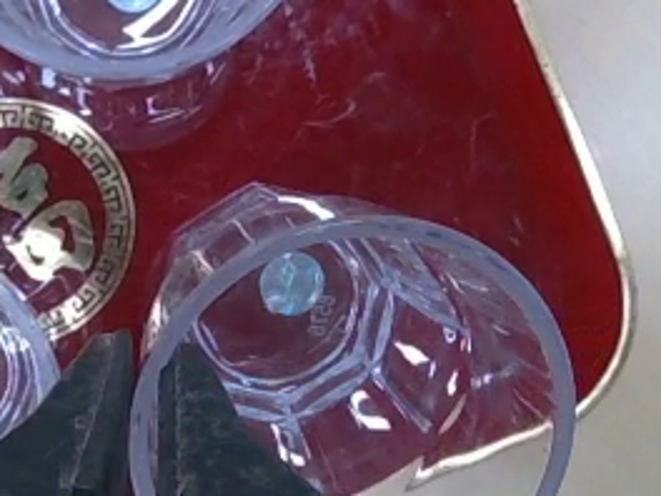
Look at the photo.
* **point (602,251) distance to camera:** 21.8 cm
* **range point (166,159) to point (326,301):** 5.0 cm
* **point (589,53) vs point (326,301) farther:** point (589,53)
* **farther from camera (point (364,394) vs point (471,214)):** point (471,214)
* **lens-to-point (166,159) distance:** 21.5 cm
* **viewer distance to point (474,96):** 22.5 cm
